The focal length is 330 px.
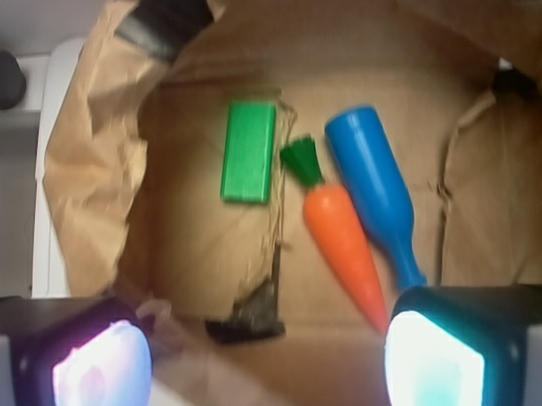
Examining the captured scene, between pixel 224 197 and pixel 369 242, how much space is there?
0.10 metres

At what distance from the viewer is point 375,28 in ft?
0.68

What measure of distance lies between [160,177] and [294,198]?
91mm

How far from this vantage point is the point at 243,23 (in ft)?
0.63

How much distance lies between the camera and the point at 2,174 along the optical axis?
0.869ft

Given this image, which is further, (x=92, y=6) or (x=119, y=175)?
(x=92, y=6)

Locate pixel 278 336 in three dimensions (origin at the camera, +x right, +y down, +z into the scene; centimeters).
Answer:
(0.5, 8.5, 20.8)

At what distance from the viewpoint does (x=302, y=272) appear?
0.21 meters

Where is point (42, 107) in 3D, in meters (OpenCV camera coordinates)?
(-0.167, -0.070, 0.225)

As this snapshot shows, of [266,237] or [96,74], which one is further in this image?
[266,237]

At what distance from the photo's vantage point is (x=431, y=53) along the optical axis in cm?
22.0

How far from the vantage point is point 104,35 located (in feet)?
0.38

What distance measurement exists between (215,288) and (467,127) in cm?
20.0

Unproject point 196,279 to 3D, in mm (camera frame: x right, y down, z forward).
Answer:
(-48, 50, 212)

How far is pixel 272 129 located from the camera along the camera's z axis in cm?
20.8

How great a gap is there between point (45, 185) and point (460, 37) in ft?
0.79

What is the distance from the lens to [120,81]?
0.12 metres

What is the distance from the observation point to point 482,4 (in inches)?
6.20

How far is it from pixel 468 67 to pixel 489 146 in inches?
2.21

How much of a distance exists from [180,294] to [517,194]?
0.24 m

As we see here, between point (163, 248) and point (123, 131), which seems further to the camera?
point (163, 248)
